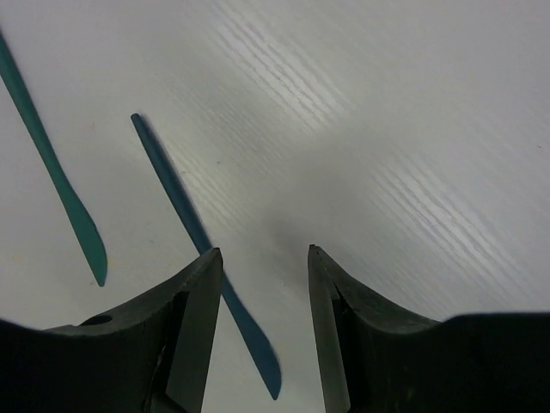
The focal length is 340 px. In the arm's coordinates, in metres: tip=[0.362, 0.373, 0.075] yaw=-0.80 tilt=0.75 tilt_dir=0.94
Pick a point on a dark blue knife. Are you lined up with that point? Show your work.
Dark blue knife: at (185, 211)
Going straight down, the gripper lands at: (280, 233)
Error right in the picture: about -0.055 m
Error up in the picture: about 0.013 m
Picture right, in the arm's axes = (cos(yaw), sin(yaw)) = (cos(-0.80), sin(-0.80)) = (0.697, -0.717)
Picture up, in the arm's axes = (-sin(yaw), cos(yaw)) = (0.717, 0.697)
Move = error right * picture right + error up * picture up = -0.055 * (0.697, -0.717) + 0.013 * (0.717, 0.697) = (-0.029, 0.048) m
Goal = tip + move = (0.362, 0.373) + (-0.029, 0.048) = (0.333, 0.421) m
Distance to move = sqrt((-0.029)^2 + 0.048^2) = 0.056 m
Lined up (within 0.02 m)? 0.056 >= 0.02, so no
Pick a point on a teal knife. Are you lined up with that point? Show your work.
Teal knife: at (51, 172)
Going straight down, the gripper lands at: (280, 233)
Error right in the picture: about -0.143 m
Error up in the picture: about 0.036 m
Picture right, in the arm's axes = (cos(yaw), sin(yaw)) = (cos(-0.80), sin(-0.80)) = (0.697, -0.717)
Picture up, in the arm's axes = (-sin(yaw), cos(yaw)) = (0.717, 0.697)
Move = error right * picture right + error up * picture up = -0.143 * (0.697, -0.717) + 0.036 * (0.717, 0.697) = (-0.074, 0.128) m
Goal = tip + move = (0.362, 0.373) + (-0.074, 0.128) = (0.288, 0.501) m
Distance to move = sqrt((-0.074)^2 + 0.128^2) = 0.148 m
Lined up (within 0.02 m)? 0.148 >= 0.02, so no
